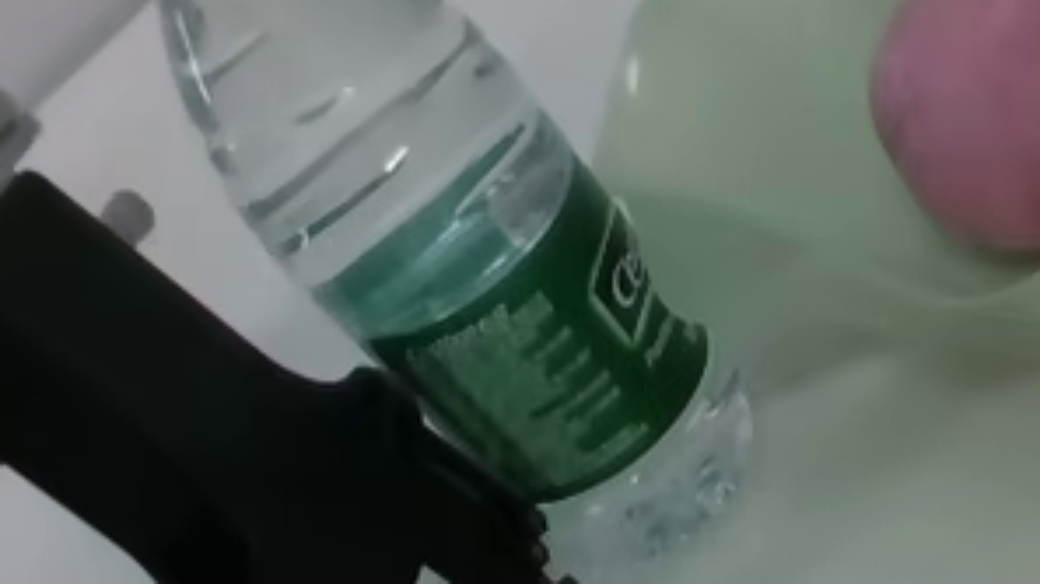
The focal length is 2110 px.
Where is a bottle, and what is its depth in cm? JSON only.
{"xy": [383, 148], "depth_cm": 39.4}
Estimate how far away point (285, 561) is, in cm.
37.3
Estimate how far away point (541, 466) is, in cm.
44.0
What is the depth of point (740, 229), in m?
0.46
